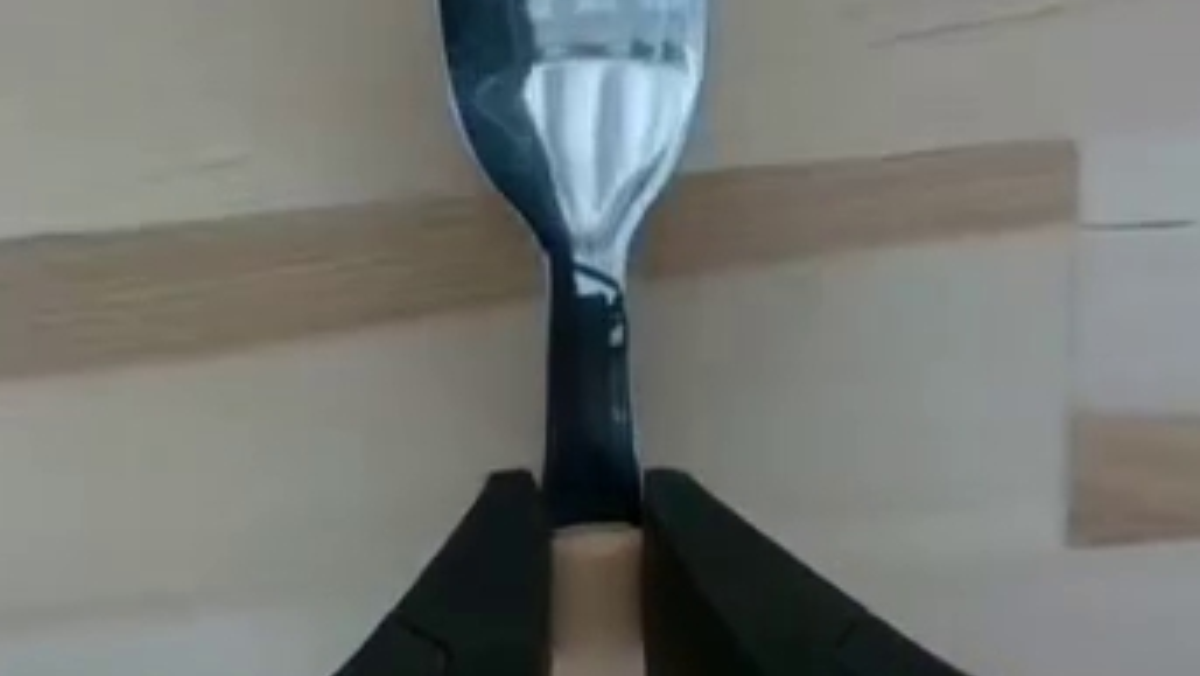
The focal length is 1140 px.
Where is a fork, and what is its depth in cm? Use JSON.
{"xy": [572, 26], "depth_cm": 9.2}
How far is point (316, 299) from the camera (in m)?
0.11
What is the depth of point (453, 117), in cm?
10.0
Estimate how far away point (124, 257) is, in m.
0.11
